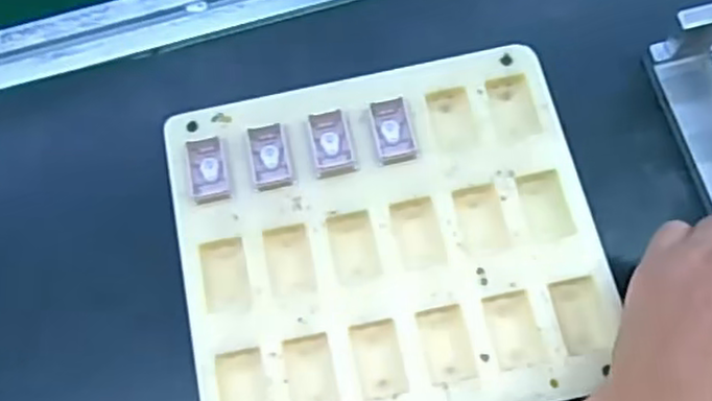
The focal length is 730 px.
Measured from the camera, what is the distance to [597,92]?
1.319 feet

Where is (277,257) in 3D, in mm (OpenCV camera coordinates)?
(-39, 28, 357)

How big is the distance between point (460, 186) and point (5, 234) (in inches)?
9.55

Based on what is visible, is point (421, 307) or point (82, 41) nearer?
point (421, 307)

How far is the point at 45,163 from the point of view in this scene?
0.398m

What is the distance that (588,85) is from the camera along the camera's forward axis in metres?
0.403

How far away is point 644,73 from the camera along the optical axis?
402 mm

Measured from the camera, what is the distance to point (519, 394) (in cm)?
32.9

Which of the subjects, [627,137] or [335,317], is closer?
[335,317]

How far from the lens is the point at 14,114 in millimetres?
403

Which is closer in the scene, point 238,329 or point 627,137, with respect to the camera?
point 238,329

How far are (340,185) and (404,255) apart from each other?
0.155 ft

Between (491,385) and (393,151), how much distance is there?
121mm

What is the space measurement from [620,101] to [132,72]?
272mm

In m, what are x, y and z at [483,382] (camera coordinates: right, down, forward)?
(0.057, 0.082, 0.334)

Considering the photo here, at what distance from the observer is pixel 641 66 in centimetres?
40.3

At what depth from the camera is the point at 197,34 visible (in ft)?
1.405

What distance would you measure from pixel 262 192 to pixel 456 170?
3.86 inches

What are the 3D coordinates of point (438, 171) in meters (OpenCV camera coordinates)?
(0.041, -0.015, 0.369)

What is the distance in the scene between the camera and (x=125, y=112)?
1.327 ft

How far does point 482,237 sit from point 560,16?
0.480 feet
